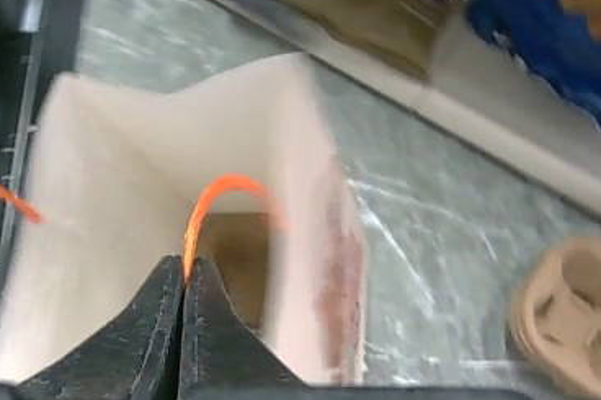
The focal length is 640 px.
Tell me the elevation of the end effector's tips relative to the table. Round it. 0.36 m
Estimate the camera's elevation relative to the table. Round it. 0.51 m
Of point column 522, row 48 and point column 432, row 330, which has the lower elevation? point column 432, row 330
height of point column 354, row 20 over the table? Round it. 0.06 m
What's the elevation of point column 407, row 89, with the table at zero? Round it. 0.03 m
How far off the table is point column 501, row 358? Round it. 0.00 m
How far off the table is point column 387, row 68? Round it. 0.03 m
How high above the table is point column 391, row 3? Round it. 0.07 m
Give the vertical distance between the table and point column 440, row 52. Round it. 0.03 m
